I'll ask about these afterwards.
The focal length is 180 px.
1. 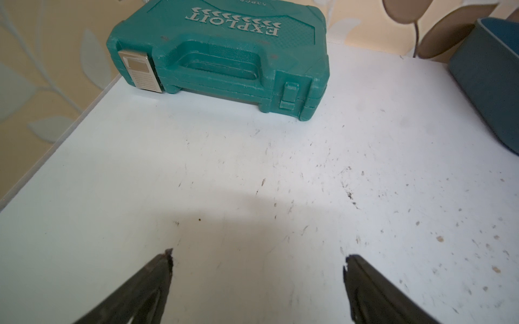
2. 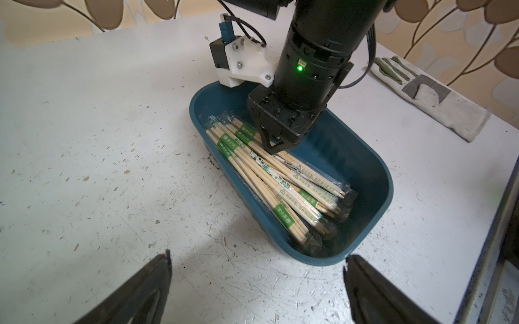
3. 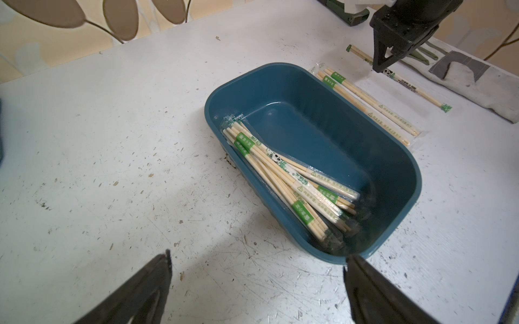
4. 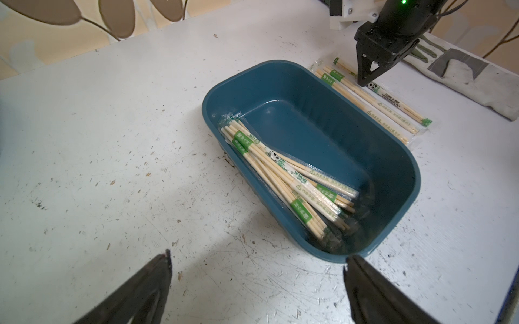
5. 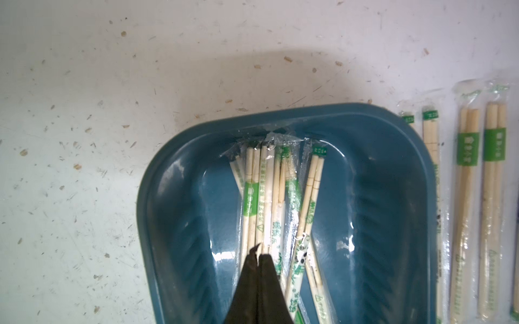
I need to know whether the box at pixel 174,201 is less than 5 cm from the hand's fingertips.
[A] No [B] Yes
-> [A]
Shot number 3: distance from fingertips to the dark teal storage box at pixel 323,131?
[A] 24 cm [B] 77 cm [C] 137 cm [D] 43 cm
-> [A]
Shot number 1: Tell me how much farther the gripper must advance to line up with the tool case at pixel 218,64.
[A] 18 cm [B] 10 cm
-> [A]
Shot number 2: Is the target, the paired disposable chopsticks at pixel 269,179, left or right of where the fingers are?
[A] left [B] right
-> [B]
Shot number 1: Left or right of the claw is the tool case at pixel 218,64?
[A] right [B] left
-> [B]
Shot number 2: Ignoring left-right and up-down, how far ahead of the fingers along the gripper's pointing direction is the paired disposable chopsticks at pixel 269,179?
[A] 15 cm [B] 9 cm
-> [A]
